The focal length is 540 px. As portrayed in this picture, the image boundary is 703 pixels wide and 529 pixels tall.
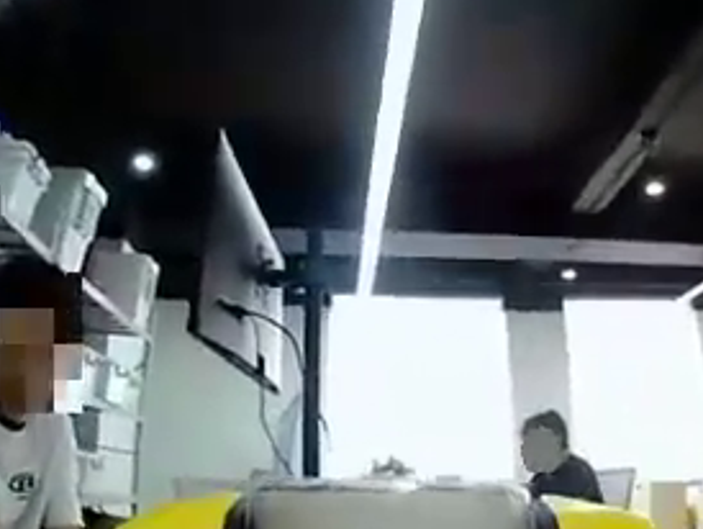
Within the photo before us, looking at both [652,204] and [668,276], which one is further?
[668,276]

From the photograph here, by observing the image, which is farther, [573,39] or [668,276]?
[668,276]

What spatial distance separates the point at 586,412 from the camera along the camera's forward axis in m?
4.267

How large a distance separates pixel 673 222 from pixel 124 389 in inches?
166.11

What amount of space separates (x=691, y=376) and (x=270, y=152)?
13.806 feet

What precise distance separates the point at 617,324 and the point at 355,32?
3.672 m

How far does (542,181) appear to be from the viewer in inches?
138.01

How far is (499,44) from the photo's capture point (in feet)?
8.153

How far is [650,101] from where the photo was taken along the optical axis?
2.678 meters

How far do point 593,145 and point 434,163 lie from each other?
1.033 m

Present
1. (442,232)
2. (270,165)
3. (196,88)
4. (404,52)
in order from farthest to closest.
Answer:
(442,232), (270,165), (196,88), (404,52)

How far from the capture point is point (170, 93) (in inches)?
112.03

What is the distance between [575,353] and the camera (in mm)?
4507

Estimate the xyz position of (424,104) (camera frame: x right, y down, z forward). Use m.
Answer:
(0.404, -0.900, 2.931)

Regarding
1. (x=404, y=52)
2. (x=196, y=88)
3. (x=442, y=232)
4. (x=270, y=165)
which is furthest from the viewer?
(x=442, y=232)

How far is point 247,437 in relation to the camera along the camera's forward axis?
375.9 cm

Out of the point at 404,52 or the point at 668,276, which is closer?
the point at 404,52

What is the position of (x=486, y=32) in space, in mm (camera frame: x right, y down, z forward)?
(644, -1132, 2411)

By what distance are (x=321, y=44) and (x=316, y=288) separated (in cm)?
184.1

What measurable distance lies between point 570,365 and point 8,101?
481.3 cm

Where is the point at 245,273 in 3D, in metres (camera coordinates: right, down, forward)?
(-0.187, 0.016, 0.945)

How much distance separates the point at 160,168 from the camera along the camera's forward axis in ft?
11.400

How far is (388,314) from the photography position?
15.366 ft
